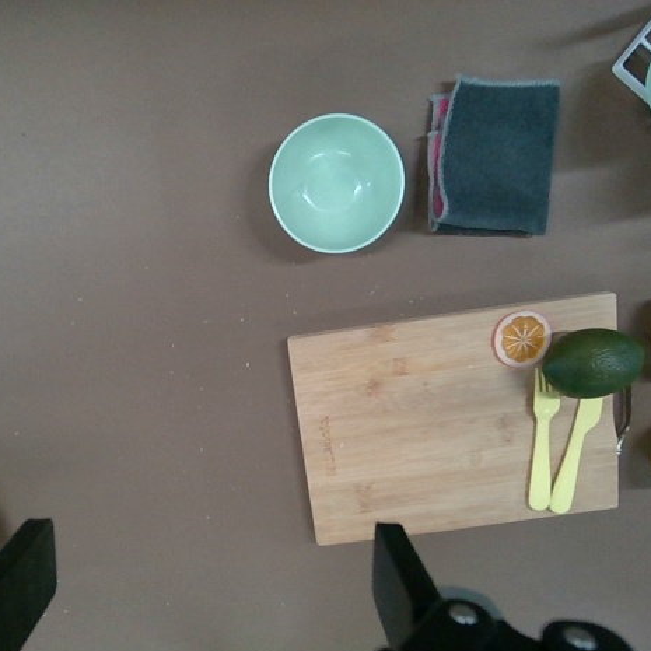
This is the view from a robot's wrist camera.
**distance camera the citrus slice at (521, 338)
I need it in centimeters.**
About 53.4 centimeters.

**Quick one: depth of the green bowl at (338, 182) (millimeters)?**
Somewhere near 514 millimeters.

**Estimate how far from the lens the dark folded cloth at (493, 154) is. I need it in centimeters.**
49.9 centimeters from the camera.

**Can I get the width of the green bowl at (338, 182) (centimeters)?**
Around 11.9 centimeters across.

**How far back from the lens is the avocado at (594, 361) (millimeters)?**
483 millimeters, roughly.

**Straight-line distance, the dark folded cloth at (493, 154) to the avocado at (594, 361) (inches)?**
Roughly 8.3 inches.

